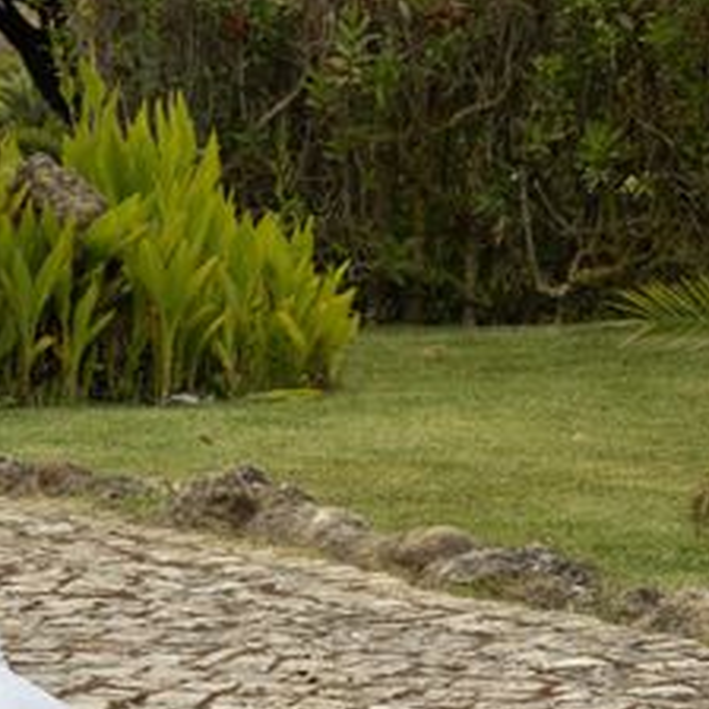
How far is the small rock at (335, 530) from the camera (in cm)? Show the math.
Opposite edges: (304, 533), (373, 533)
Physical span ≈ 16.8 cm
Span in pixels = 373 − 304 = 69 px
Focal length ≈ 3890 px
Depth = focal length × physical span ÷ span in pixels = 3890 × 16.8 ÷ 69 = 947.1 cm
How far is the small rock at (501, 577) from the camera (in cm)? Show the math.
Opposite edges: (427, 567), (596, 601)
Physical span ≈ 38.6 cm
Span in pixels = √((596 − 427)² + (601 − 567)²) = 172 px
Depth = focal length × physical span ÷ span in pixels = 3890 × 38.6 ÷ 172 = 873.0 cm
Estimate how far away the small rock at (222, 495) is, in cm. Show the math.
Opposite edges: (173, 517), (283, 486)
Physical span ≈ 29.1 cm
Span in pixels = √((283 − 173)² + (517 − 486)²) = 114 px
Depth = focal length × physical span ÷ span in pixels = 3890 × 29.1 ÷ 114 = 993.0 cm
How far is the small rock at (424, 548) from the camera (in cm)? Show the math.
Opposite edges: (385, 565), (460, 531)
Physical span ≈ 19.3 cm
Span in pixels = √((460 − 385)² + (565 − 531)²) = 82 px
Depth = focal length × physical span ÷ span in pixels = 3890 × 19.3 ÷ 82 = 915.6 cm
